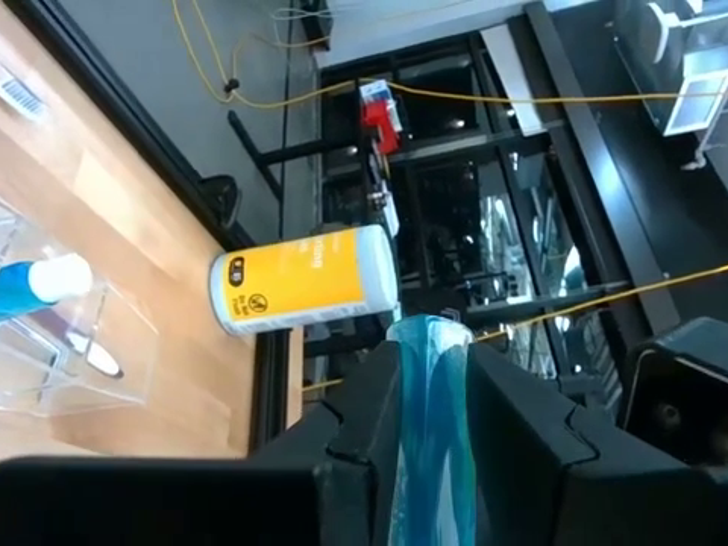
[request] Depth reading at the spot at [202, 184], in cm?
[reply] 63.9 centimeters.
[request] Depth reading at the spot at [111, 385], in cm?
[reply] 41.9 centimeters.
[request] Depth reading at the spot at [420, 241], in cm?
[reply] 392.9 centimeters.
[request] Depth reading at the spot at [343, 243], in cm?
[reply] 58.6 centimeters.
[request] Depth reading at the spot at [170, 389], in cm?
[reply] 49.6 centimeters.
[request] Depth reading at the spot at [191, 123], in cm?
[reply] 242.0 centimeters.
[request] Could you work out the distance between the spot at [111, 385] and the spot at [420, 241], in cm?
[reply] 359.0 centimeters.
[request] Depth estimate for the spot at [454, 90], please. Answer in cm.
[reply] 472.3 centimeters.
